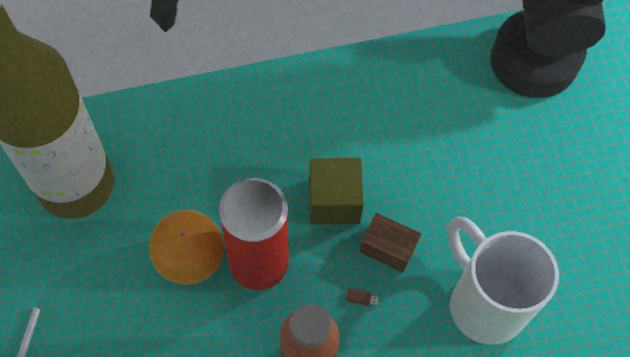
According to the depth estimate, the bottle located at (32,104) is sixty-four centimetres from the camera.
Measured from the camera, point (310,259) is eighty-one centimetres away.
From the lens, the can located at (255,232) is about sixty-seven centimetres away.
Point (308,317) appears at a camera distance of sixty-six centimetres.
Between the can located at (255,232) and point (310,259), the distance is fourteen centimetres.
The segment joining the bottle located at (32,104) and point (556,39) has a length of forty-five centimetres.
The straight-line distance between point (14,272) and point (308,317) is thirty centimetres.
